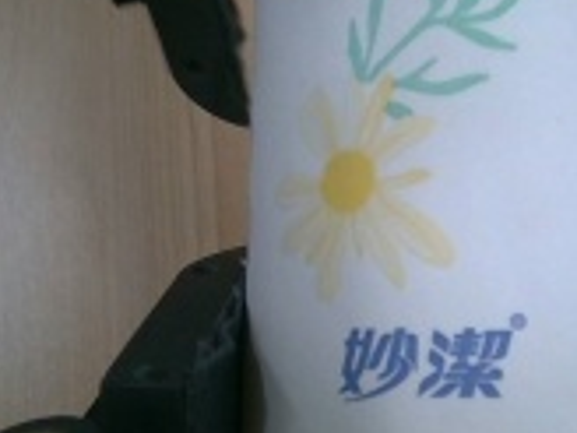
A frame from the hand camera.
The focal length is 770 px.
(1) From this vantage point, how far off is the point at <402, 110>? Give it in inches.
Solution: 2.9
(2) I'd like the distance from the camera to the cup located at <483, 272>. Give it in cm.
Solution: 7.0
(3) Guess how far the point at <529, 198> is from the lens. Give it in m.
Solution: 0.070
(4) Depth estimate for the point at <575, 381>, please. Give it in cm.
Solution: 6.8
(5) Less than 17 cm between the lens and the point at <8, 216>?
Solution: nope
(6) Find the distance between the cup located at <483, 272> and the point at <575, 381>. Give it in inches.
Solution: 0.5
